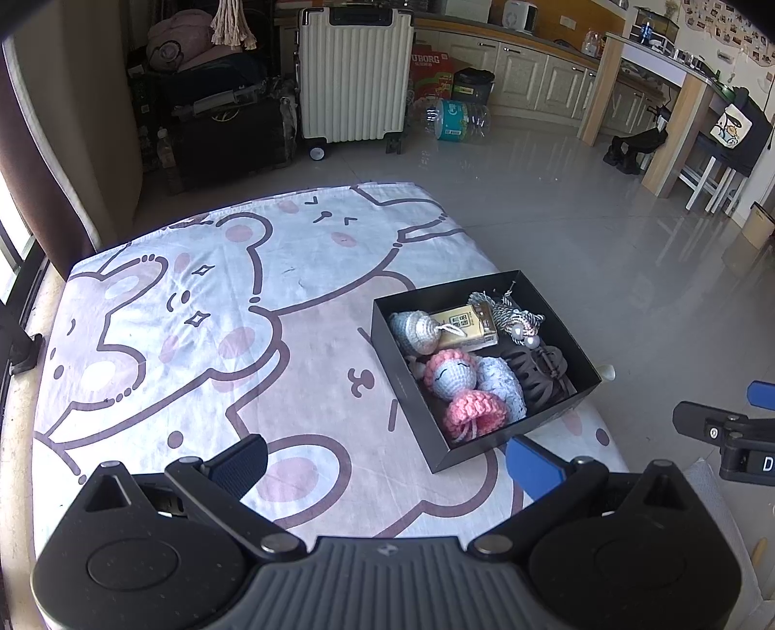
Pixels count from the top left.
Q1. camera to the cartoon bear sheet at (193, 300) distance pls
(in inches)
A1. 17.8

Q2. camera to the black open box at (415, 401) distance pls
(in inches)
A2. 13.1

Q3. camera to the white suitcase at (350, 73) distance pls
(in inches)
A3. 34.3

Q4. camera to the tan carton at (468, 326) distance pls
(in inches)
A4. 15.4

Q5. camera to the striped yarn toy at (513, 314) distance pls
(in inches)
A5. 16.3

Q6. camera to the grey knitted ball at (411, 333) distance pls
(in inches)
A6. 14.2

